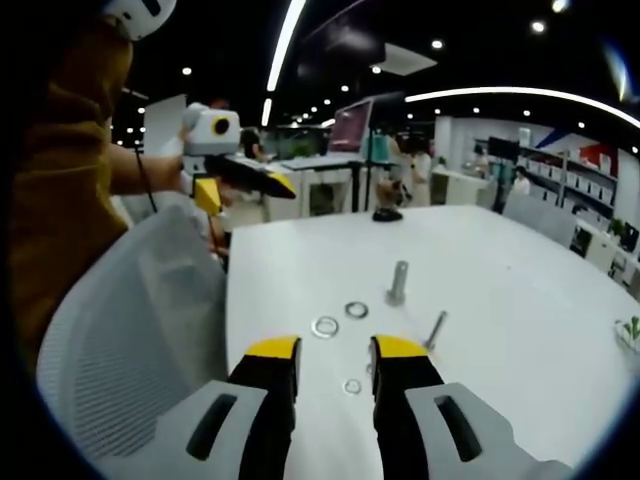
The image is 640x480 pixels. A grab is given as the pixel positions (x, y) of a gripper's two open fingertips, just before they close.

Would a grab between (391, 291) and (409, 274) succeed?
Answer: Yes

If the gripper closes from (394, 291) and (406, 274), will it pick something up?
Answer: Yes

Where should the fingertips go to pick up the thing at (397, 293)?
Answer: [[387, 276], [411, 286]]

